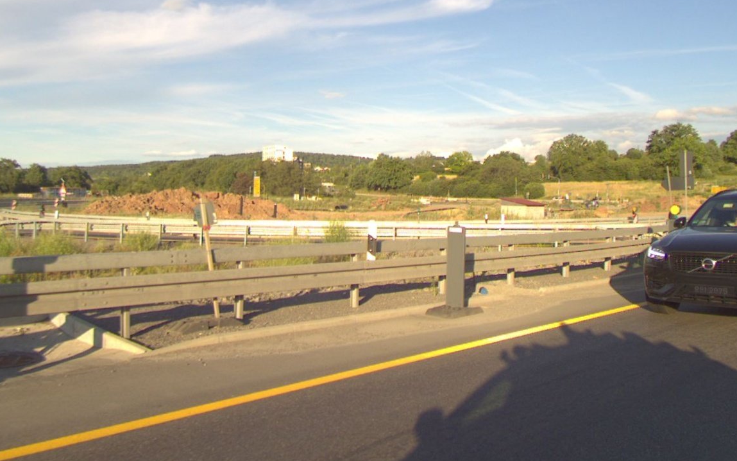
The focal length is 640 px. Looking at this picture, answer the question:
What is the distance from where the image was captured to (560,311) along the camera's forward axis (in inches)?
364

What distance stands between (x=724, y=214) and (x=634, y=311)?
2.70 metres

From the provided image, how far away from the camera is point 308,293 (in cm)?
1020

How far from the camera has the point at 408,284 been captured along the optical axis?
1141 cm

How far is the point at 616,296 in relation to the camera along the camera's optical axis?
35.3 ft

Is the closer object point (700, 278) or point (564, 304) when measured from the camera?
point (700, 278)

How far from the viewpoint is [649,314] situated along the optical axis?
9.09 meters

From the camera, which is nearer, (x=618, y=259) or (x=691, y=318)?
(x=691, y=318)

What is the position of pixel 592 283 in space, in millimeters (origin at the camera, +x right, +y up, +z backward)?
(4126, -923, -12361)

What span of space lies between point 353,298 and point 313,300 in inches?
24.0

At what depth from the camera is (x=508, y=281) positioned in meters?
12.0

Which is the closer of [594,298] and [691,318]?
[691,318]

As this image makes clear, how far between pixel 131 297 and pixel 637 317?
6.51 metres

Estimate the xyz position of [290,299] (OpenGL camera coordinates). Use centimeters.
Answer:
(-121, -101, -968)

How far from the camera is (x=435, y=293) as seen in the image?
1034 cm

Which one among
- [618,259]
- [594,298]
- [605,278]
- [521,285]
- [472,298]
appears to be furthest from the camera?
[618,259]

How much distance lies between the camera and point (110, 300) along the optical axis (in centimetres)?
636

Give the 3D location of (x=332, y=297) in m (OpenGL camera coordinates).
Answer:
(-0.57, -0.99, -9.80)

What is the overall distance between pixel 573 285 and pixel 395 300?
3.91 meters

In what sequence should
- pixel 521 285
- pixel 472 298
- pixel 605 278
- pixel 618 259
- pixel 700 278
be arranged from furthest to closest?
pixel 618 259
pixel 605 278
pixel 521 285
pixel 472 298
pixel 700 278

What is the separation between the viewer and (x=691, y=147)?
25419 millimetres

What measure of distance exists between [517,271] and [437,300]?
5.40 metres

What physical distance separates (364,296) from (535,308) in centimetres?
249
